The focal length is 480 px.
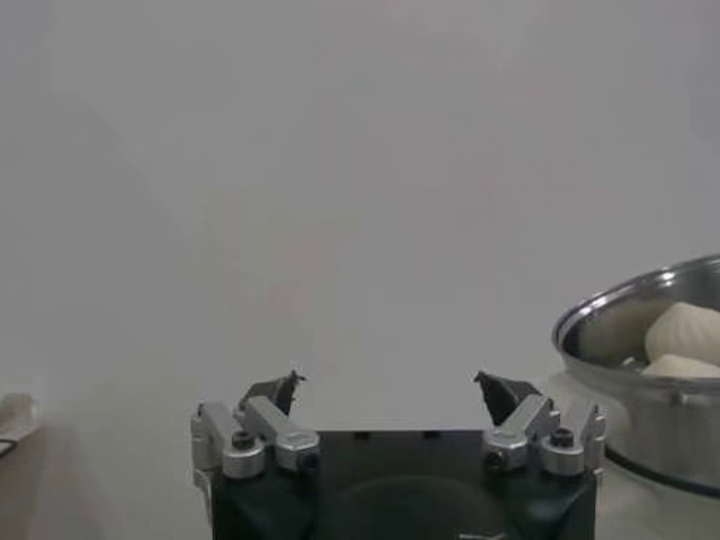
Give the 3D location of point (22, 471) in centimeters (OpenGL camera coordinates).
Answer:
(-49.6, -29.6, -70.4)

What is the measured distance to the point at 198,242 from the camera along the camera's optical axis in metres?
0.650

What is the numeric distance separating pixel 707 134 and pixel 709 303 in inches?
11.86

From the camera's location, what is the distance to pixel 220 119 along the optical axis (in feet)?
2.071

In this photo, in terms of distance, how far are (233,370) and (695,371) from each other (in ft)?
1.767

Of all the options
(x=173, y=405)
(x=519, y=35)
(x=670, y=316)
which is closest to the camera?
(x=670, y=316)

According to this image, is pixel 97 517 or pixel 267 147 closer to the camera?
pixel 267 147

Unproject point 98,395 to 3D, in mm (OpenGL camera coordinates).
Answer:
(-371, -178, -683)

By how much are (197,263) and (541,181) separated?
1.557 ft

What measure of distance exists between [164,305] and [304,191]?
24.8 cm

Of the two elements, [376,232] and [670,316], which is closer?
[670,316]

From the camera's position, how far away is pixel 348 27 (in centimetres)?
61.8

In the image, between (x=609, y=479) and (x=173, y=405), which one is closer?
(x=609, y=479)

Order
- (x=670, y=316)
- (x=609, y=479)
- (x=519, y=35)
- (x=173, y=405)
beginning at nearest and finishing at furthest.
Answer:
(x=609, y=479)
(x=670, y=316)
(x=519, y=35)
(x=173, y=405)

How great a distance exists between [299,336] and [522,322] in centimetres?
30.8

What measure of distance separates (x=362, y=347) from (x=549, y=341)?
0.258 metres

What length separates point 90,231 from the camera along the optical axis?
650mm

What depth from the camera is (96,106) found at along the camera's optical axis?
631 mm

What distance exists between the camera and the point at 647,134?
630 mm

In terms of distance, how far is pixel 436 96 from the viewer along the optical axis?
626mm

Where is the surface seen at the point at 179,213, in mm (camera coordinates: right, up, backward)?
(-241, 75, -646)

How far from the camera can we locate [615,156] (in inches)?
24.94

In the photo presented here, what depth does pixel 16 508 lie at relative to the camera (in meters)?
0.714
